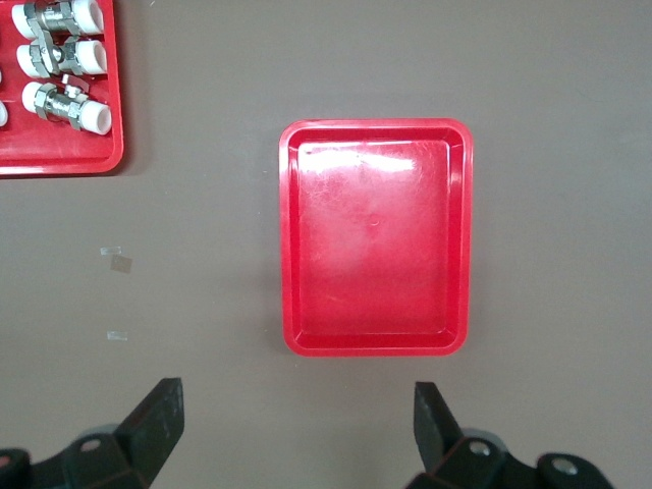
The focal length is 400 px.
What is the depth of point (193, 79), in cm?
55.3
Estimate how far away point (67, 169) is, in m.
0.545
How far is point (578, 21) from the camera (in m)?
0.537
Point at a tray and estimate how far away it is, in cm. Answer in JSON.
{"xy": [377, 191], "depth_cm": 56.6}
